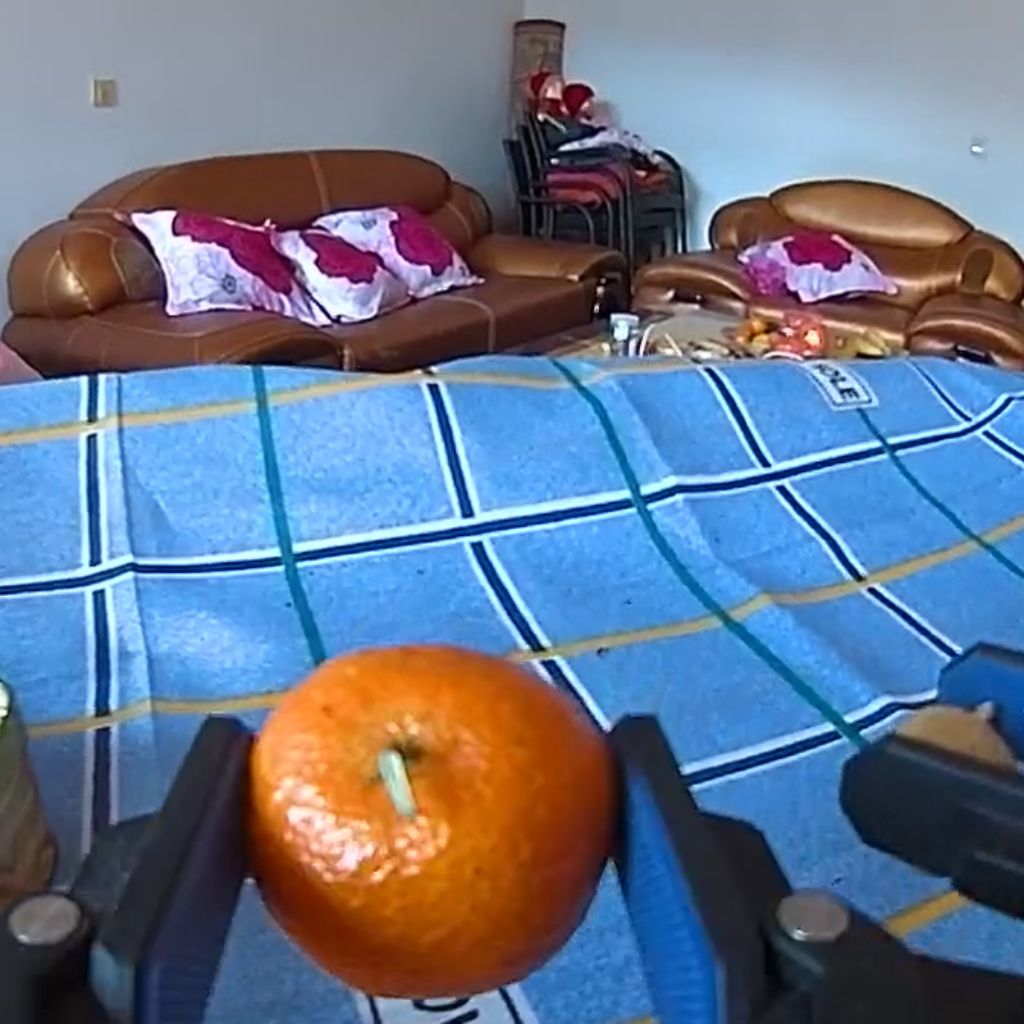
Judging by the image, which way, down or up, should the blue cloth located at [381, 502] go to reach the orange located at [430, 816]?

down

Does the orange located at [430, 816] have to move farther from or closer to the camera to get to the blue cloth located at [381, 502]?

farther

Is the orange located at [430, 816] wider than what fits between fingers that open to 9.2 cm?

no

